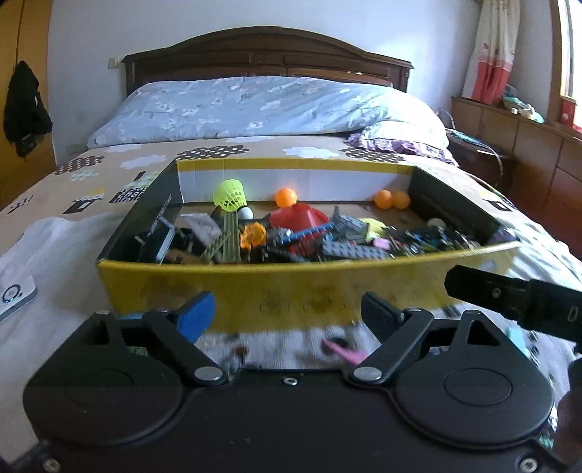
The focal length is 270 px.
1. From where this photo was taken, how far away is the yellow-green shuttlecock at (231, 197)?
18.4 inches, roughly.
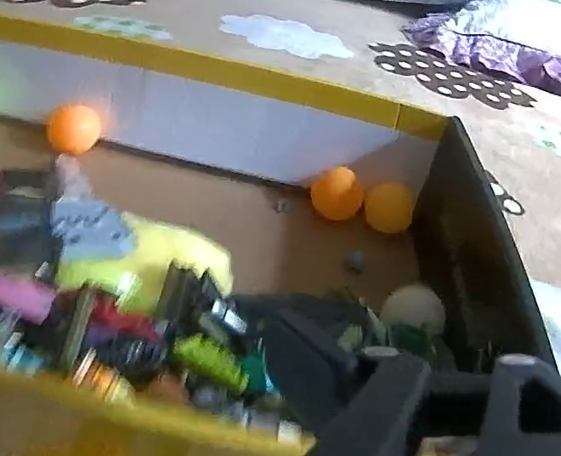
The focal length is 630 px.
2. From where this photo was taken, how far away is the white ball at (416, 306)?
14.3 inches, roughly.
